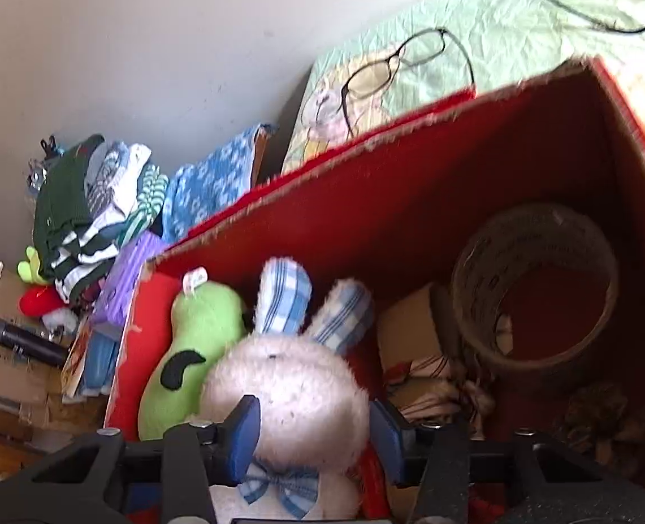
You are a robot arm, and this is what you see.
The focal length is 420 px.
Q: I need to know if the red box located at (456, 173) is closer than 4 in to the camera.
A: no
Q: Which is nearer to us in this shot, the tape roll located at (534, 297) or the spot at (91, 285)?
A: the tape roll located at (534, 297)
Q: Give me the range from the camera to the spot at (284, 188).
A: 8.1 in
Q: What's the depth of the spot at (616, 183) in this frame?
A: 6.2 in
